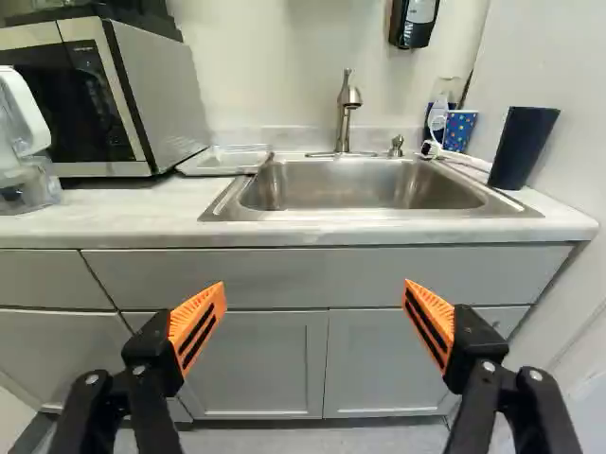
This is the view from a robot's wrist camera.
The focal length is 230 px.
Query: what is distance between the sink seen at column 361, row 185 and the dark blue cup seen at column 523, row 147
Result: Approx. 43.5 cm
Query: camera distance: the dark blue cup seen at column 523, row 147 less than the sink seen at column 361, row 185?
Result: Yes
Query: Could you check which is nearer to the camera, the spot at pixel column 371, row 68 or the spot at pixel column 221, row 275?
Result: The spot at pixel column 221, row 275
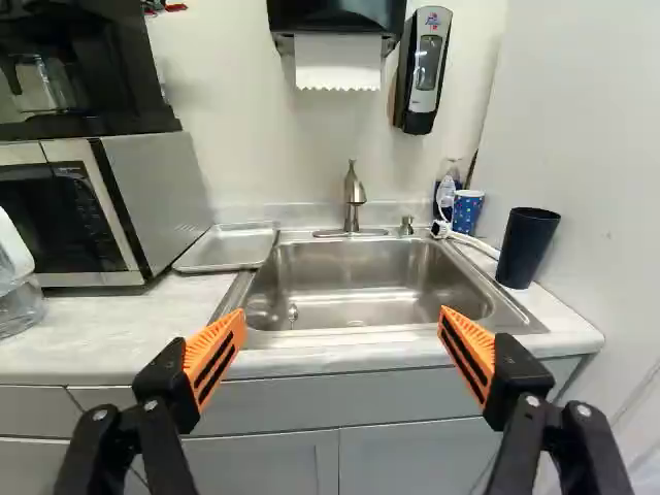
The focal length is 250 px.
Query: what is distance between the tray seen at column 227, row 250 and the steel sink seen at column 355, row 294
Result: Approx. 43.4 cm
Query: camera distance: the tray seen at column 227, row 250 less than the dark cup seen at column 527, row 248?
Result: No
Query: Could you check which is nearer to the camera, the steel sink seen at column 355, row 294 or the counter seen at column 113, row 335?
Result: The counter
